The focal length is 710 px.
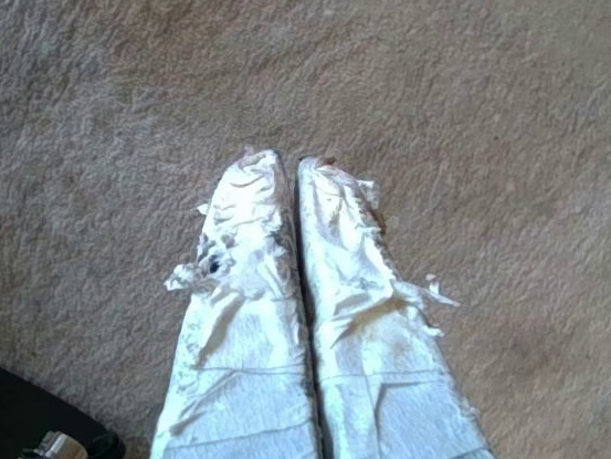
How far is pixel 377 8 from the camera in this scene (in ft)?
1.614

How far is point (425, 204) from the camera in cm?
53.9

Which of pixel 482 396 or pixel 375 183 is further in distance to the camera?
pixel 482 396

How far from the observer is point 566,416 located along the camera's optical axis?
0.608 metres

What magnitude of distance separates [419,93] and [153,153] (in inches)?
7.67

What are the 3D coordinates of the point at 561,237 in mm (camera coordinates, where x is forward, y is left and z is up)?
(557, -190, -6)

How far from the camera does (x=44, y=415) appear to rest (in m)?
0.475

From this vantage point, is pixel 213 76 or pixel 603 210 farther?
pixel 603 210

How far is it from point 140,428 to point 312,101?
0.298 metres

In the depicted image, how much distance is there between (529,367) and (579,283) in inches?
3.07

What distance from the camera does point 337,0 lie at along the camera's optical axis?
0.488 m

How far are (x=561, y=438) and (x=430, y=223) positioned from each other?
224 millimetres

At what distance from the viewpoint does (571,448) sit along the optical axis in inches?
24.32

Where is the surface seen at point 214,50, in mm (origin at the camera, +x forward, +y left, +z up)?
(489, 65, 125)

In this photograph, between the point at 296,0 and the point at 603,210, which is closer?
the point at 296,0

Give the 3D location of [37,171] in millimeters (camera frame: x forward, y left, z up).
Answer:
(503, 198, 42)

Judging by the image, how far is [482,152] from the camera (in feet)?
1.741

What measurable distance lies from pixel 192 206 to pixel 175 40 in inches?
4.72

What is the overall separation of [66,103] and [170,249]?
0.131 meters

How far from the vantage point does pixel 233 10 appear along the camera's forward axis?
48.3 centimetres

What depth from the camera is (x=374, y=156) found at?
1.717ft
